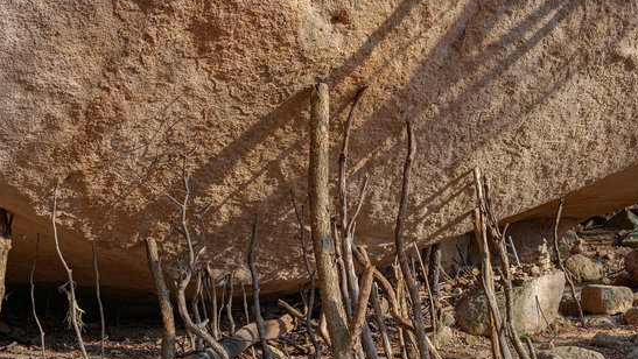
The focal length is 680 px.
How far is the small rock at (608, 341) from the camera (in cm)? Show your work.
Opposite edges: (590, 340), (623, 344)
True size ≈ 34.3 cm
Apparent size = √((623 - 590)² + (344 - 340)²) = 33 px
Distance = focal length · true size / apparent size = 680 · 34.3 / 33 = 706.8 cm
